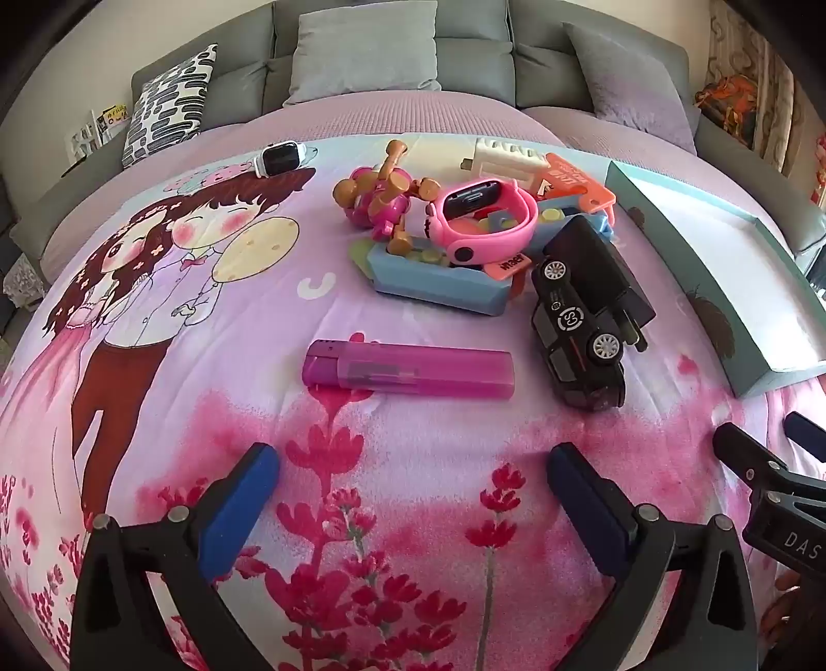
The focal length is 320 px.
After mirroring the image left-to-right, would the black toy car sit to the left or right of the magenta lighter? Answer: left
To find the black toy car in a copy of this photo flipped top-to-bottom, should you look on the right or left? Answer: right
